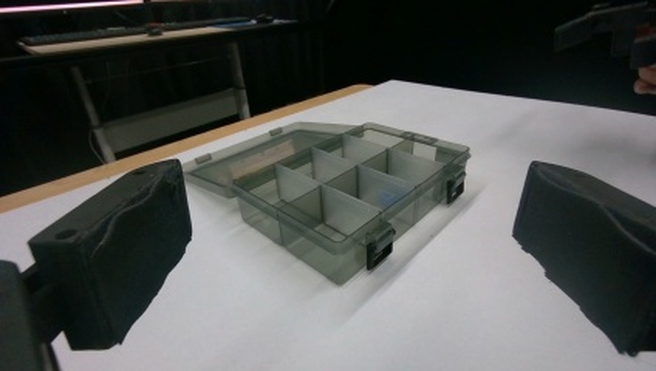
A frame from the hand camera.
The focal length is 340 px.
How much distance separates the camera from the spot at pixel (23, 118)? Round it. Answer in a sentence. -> I'd estimate 55in.
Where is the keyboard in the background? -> On the desk at the back
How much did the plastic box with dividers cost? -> I can't tell what the box cost from the photo.
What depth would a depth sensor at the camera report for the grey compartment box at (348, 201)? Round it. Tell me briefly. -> About 11in from the camera.
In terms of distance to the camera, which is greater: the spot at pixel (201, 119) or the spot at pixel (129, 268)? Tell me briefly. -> the spot at pixel (201, 119)
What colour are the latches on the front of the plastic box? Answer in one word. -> Black
